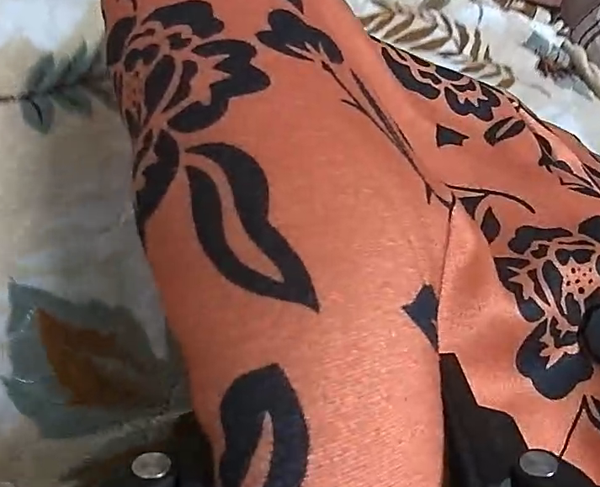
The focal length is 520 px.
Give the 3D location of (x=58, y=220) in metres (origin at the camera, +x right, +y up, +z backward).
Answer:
(-0.102, 0.009, -0.200)

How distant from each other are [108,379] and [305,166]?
121 mm

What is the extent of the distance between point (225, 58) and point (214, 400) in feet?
0.26

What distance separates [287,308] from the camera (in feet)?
0.28

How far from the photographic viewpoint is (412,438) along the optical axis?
84 millimetres

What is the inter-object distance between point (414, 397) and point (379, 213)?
0.121 ft

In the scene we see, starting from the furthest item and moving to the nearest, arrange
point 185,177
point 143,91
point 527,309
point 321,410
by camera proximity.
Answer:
1. point 527,309
2. point 143,91
3. point 185,177
4. point 321,410

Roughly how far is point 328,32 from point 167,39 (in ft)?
0.17

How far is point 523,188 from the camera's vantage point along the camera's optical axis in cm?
18.4

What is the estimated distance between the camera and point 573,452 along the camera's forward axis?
0.14m

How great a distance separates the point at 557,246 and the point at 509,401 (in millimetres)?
61

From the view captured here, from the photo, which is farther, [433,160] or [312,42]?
[433,160]

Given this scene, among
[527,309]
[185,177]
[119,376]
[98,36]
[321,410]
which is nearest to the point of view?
[321,410]

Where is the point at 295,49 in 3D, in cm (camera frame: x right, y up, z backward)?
(-0.2, 5.0, -12.7)

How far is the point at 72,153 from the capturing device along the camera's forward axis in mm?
221

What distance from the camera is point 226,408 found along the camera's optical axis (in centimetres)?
8.3

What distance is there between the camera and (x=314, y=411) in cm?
8.0

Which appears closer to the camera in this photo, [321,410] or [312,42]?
[321,410]

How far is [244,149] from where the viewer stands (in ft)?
0.33

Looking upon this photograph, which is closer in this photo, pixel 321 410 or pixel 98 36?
pixel 321 410

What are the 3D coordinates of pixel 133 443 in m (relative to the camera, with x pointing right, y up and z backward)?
(-0.059, -0.069, -0.163)

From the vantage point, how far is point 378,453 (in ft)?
0.26

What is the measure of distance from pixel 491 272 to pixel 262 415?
0.301 feet
